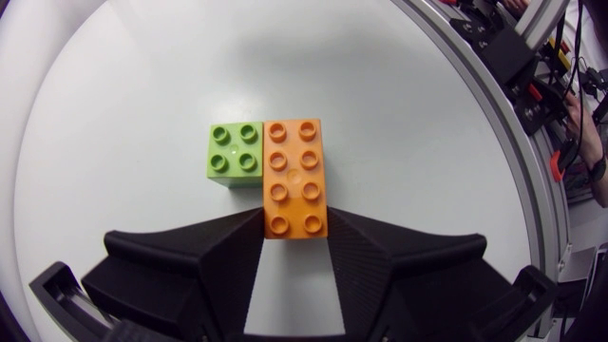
Input: What's the distance to the orange brick at pixel <295, 178> from the camera position?
Output: It's about 110 millimetres away.
Input: Report the depth value at the light green brick at pixel <235, 154>.
Output: Close to 115 millimetres.
Input: Can you measure the light green brick at pixel <235, 154> to the surface at <178, 177>?
Output: I'd say 69 millimetres.
Input: the depth at the surface at <175, 105>?
Output: I'd estimate 174 millimetres.
Input: Is the surface at <266, 92> out past 89 millimetres from the camera?
Output: yes
Input: Between the surface at <254, 229> and the orange brick at pixel <295, 178>, how far is it?
Output: That's roughly 36 millimetres.
